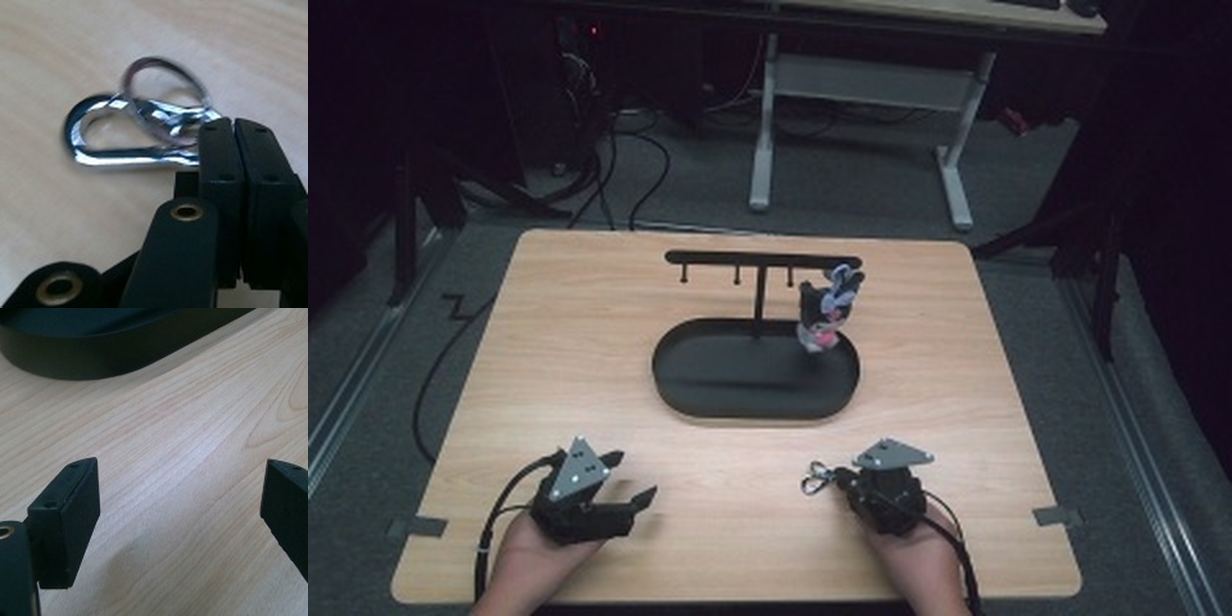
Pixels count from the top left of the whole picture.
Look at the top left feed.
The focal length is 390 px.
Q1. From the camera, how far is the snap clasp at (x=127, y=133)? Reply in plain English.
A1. I'd say 12.0cm.

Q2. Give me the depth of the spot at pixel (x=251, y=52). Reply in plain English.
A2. About 12.7cm.

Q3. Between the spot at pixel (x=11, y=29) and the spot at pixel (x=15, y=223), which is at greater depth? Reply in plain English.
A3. The spot at pixel (x=11, y=29), it's more distant.

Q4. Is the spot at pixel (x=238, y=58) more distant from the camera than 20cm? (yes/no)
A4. no

